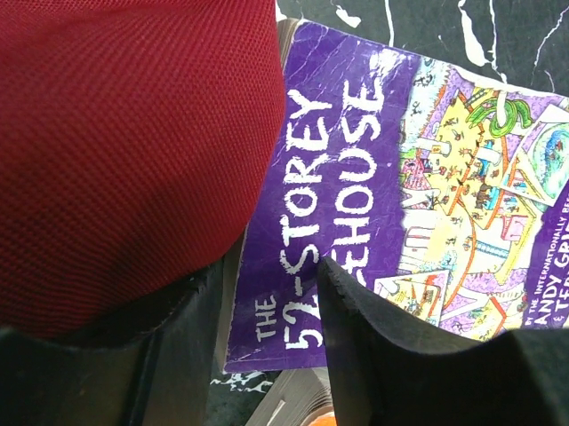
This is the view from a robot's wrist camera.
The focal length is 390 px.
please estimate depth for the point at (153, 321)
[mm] Around 79 mm
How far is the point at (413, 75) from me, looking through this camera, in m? Around 0.138 m
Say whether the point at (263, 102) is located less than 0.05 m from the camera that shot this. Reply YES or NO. NO
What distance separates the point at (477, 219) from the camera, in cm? Around 17.2 cm
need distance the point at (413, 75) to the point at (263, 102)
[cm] Around 6.0 cm
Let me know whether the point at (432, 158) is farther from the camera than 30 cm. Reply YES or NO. NO
